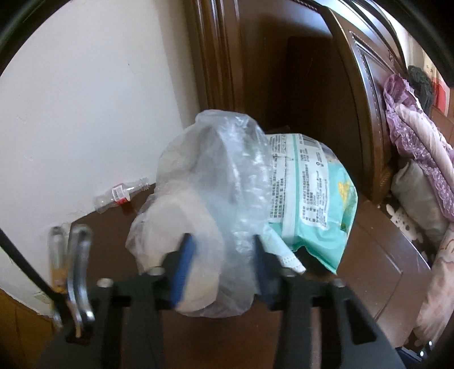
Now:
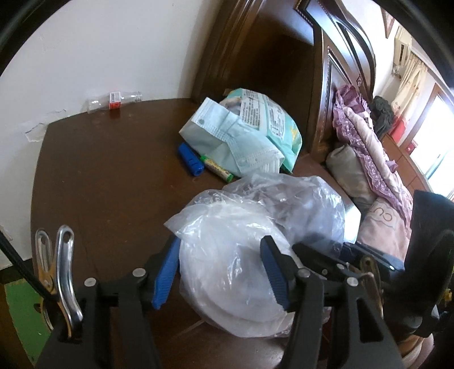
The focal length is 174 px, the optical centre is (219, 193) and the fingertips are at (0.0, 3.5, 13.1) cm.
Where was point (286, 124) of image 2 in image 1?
[331, 184]
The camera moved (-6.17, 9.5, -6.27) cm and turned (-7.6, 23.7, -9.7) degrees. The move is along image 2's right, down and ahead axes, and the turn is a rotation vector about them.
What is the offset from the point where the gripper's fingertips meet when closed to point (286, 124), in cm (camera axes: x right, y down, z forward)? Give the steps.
Same point in image 1: (331, 184)
Lens distortion: too large to triangulate
Depth ≈ 25.8 cm
Right of the camera ≈ 11.0 cm
Down from the camera ≈ -11.4 cm
Offset = (right, down, depth) − fingertips = (11.0, -11.4, 25.8) − (0.0, 3.5, 13.1) = (11.0, -14.9, 12.7) cm
Would the fingertips close on that exact spot? no
